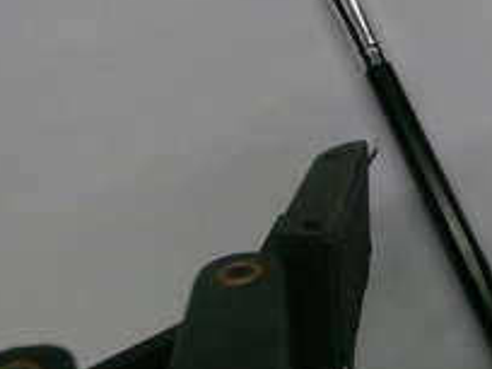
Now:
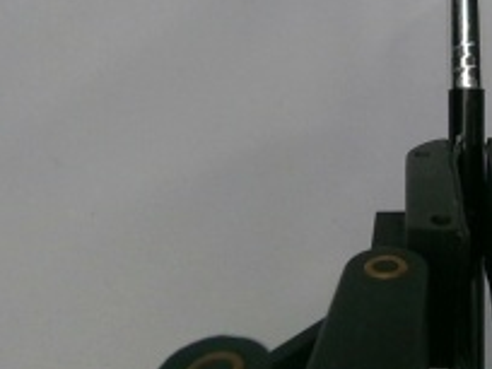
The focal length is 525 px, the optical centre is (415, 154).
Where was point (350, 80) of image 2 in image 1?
[481, 9]
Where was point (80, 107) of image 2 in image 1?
out of view
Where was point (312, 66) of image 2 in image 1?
out of view
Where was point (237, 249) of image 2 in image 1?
[330, 135]
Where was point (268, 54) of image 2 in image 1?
out of view
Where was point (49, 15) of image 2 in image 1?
out of view
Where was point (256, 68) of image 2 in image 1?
out of view
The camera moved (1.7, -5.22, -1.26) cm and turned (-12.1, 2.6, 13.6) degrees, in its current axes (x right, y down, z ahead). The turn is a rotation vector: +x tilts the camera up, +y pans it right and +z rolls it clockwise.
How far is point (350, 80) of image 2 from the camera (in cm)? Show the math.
Match in image 1: (481, 9)
Lens distortion: small
With the camera's turn undone = (481, 9) rotated by (12.1, -2.6, -13.6) degrees = (409, -128)
Shift in y = -128 - 80 = -208 px
Pixels from centre = -128 - 154 = -282 px
Depth = (focal length * move down - pixels from centre * move ahead) / shift = (525 * (-5.22) - (-282) * (-1.26)) / (-208) = (-2740.5 - 355.32) / (-208) = -3095.82 / (-208) = 14.9 cm
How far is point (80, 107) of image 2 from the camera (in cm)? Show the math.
Match in image 1: out of view, so can't triangulate
Depth ≈ 15.0 cm
